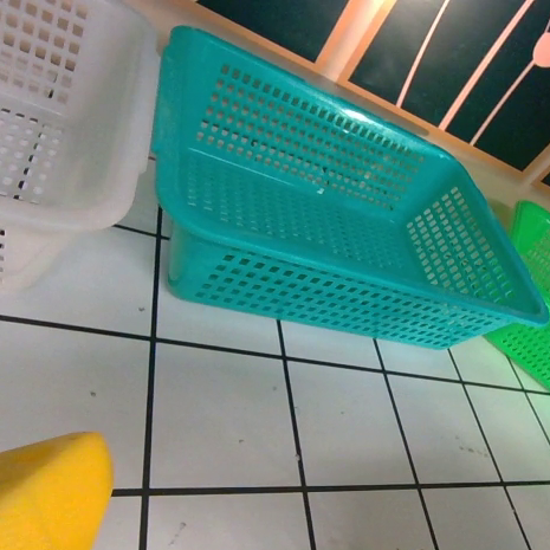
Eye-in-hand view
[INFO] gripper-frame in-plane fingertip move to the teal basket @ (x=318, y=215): 20 millimeters left; 88 millimeters down.
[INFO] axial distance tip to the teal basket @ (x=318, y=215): 428 millimeters.
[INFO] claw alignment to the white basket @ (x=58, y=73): 228 millimeters left; 60 millimeters up.
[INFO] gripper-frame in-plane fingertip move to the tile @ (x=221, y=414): 76 millimeters left; 139 millimeters down.
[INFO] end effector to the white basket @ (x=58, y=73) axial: 346 millimeters.
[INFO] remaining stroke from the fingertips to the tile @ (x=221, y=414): 168 millimeters.
